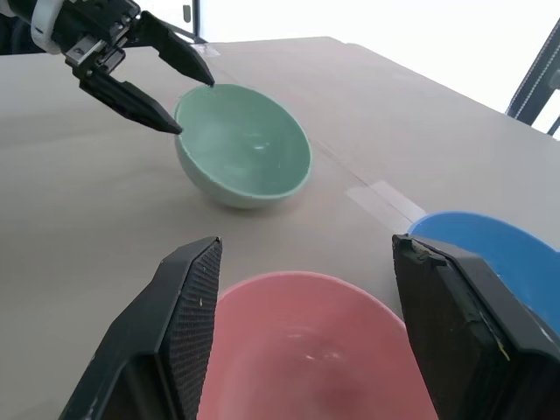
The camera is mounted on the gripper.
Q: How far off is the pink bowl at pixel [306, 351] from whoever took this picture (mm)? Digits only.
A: 219
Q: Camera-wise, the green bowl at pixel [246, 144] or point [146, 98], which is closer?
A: point [146, 98]
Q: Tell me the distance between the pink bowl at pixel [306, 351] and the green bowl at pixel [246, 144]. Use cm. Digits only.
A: 23.2
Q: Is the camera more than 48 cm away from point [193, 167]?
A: no
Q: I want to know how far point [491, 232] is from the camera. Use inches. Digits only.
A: 11.6
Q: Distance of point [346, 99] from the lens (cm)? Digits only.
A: 59.0
